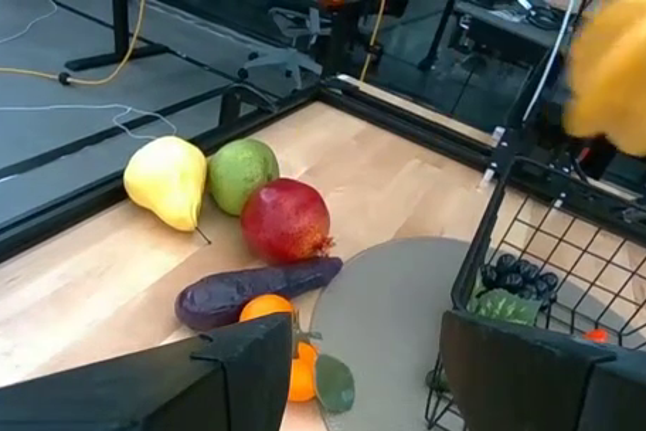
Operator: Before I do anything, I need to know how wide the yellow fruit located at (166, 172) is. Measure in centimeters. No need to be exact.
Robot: 8 centimeters
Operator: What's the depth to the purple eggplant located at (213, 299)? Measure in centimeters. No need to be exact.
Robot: 37 centimeters
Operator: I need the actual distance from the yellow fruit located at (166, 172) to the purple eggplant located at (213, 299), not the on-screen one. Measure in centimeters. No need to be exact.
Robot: 15 centimeters
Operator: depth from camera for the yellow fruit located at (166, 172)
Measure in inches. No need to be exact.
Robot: 17 inches
